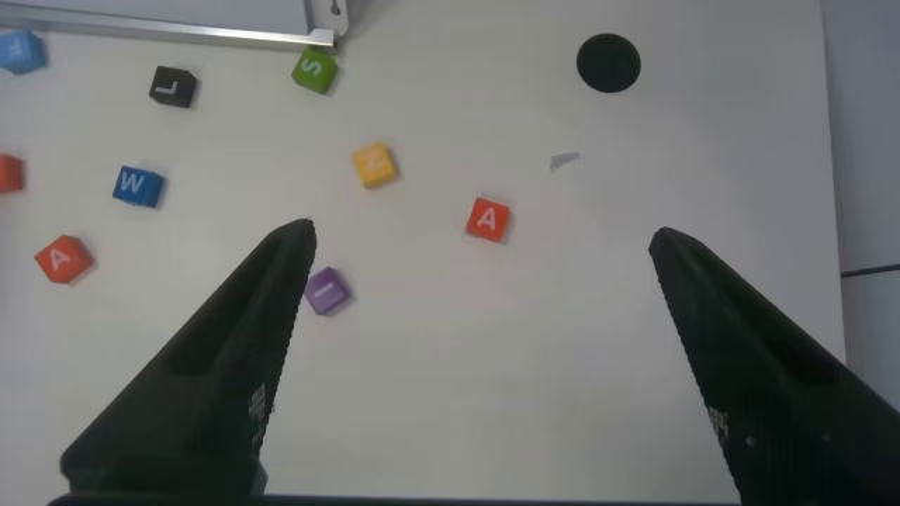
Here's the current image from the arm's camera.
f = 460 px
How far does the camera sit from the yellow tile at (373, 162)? I'd estimate 0.387 meters.
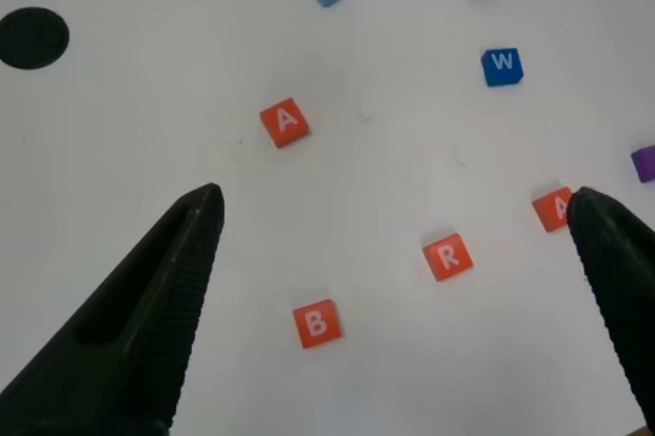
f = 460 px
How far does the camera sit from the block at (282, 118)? I'd estimate 0.373 meters.
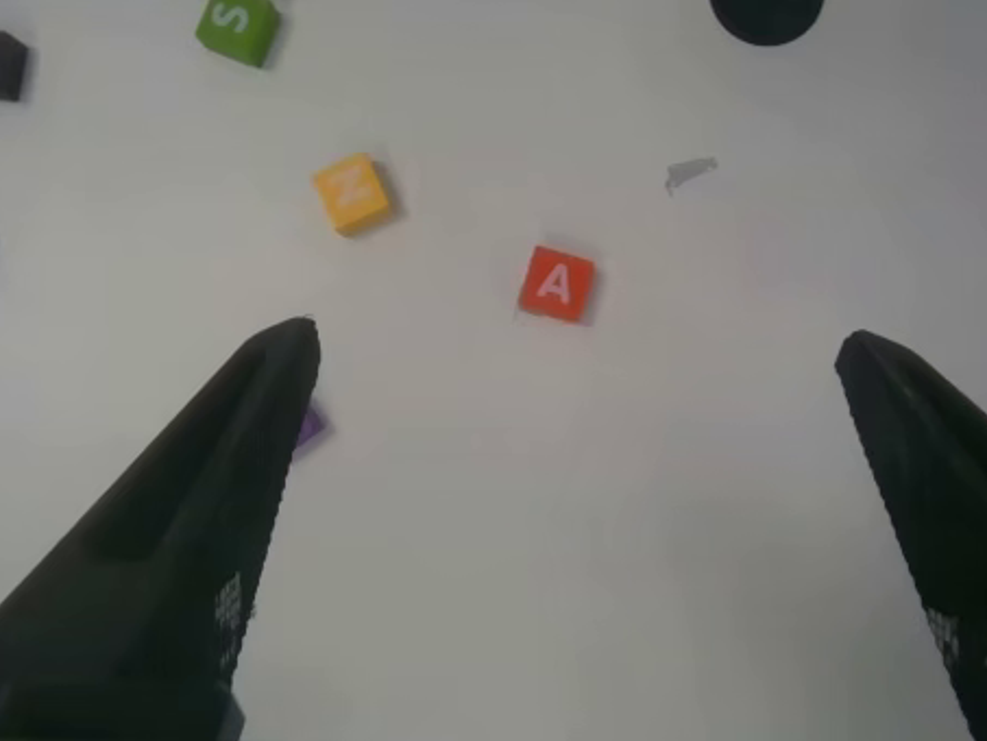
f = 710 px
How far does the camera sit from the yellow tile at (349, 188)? I'd estimate 0.338 meters.
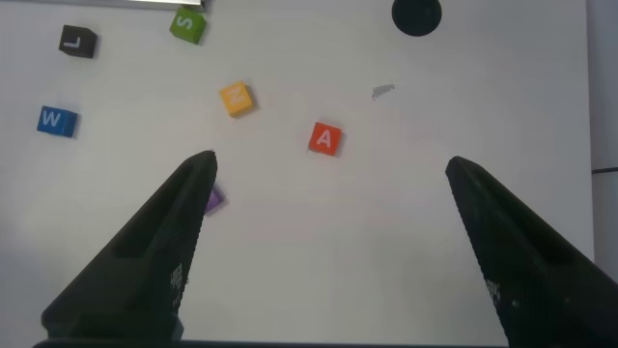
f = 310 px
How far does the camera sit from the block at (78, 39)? I'd estimate 0.349 meters.
